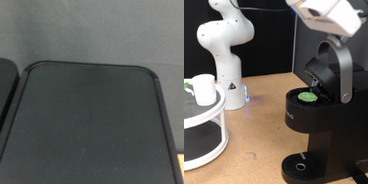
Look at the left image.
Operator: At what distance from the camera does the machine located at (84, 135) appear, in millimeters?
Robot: 179
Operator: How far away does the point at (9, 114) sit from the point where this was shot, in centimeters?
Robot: 19.0
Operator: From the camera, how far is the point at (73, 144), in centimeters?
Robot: 17.4
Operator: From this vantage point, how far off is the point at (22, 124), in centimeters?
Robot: 18.4
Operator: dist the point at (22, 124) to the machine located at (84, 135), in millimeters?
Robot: 45
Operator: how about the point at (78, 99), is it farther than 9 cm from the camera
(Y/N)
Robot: Y.
